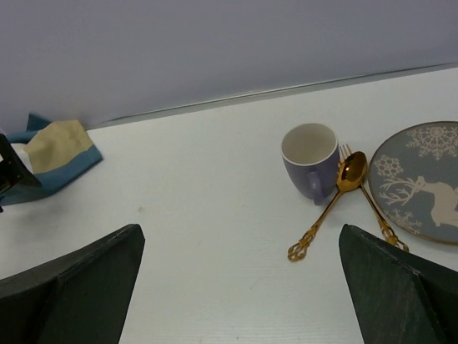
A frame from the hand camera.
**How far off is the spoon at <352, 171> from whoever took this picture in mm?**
499

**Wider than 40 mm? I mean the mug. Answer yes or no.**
yes

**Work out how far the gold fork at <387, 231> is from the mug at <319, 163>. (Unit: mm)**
139

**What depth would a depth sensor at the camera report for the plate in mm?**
474

